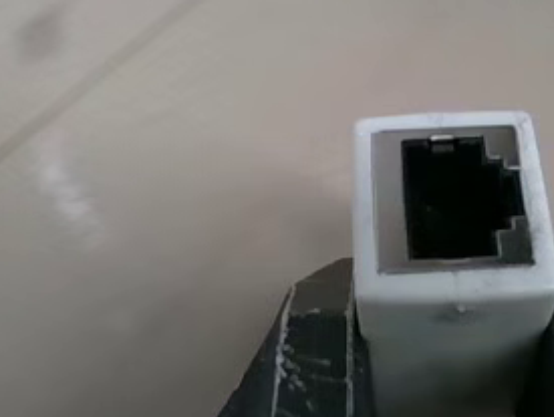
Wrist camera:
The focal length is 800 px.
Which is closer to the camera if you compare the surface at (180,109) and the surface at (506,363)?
the surface at (506,363)
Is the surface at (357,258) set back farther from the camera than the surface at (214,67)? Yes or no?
no
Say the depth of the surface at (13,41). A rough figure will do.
about 15 centimetres
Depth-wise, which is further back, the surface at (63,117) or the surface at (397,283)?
the surface at (63,117)
